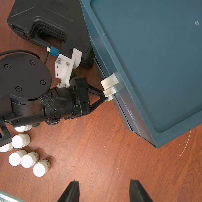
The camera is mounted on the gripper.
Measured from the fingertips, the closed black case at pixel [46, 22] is 36.9 cm away.
